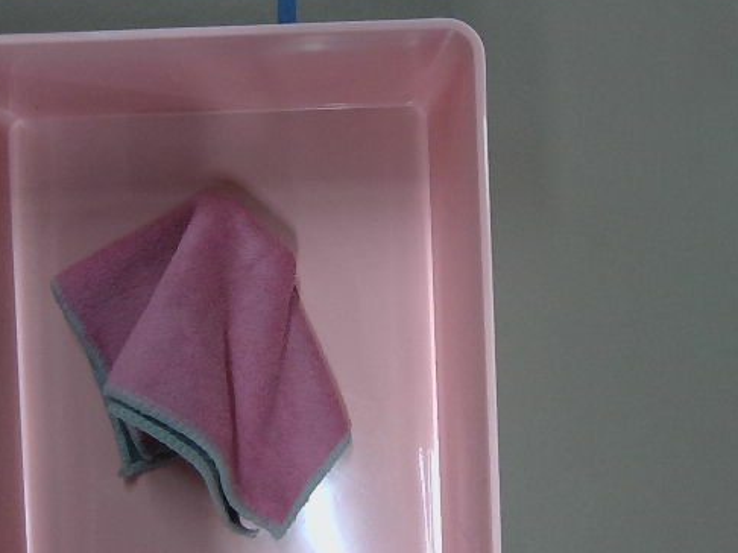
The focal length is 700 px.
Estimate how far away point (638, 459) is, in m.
0.380
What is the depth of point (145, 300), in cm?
36.9
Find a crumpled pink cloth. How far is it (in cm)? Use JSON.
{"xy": [208, 348], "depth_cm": 32.7}
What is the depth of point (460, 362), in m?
0.322
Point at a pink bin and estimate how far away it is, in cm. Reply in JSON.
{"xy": [477, 290], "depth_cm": 28.6}
